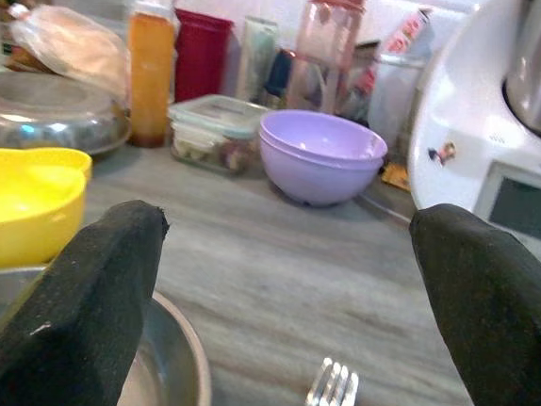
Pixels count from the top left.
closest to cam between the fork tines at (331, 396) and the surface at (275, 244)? the fork tines at (331, 396)
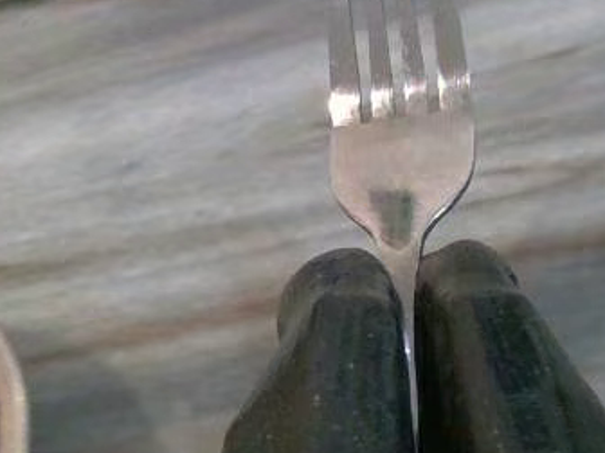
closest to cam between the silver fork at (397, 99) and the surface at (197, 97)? the silver fork at (397, 99)
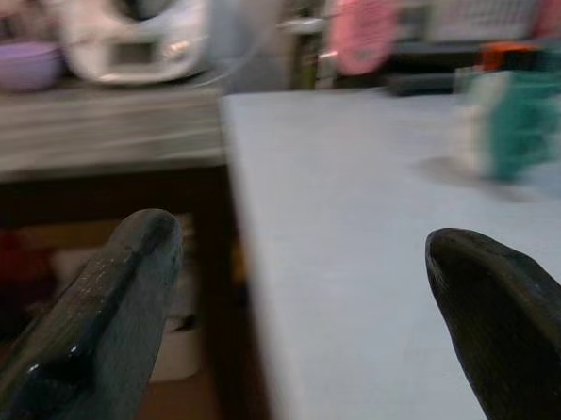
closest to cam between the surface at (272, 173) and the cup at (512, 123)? the cup at (512, 123)
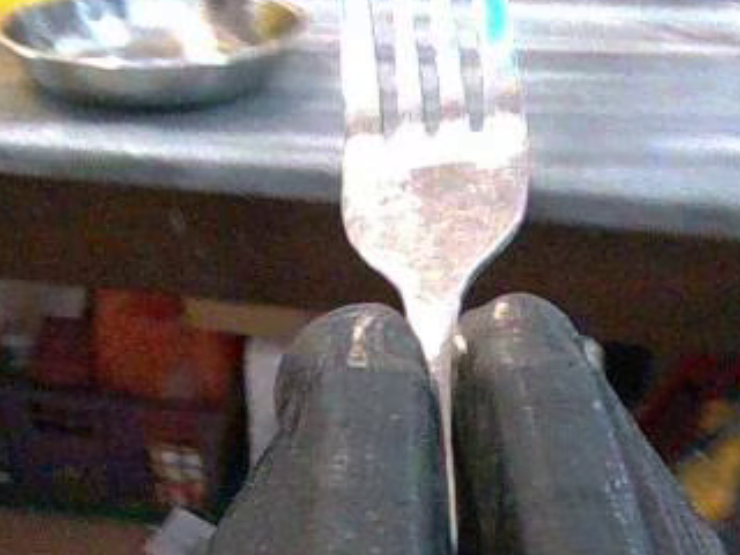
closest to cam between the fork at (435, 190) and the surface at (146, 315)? the fork at (435, 190)
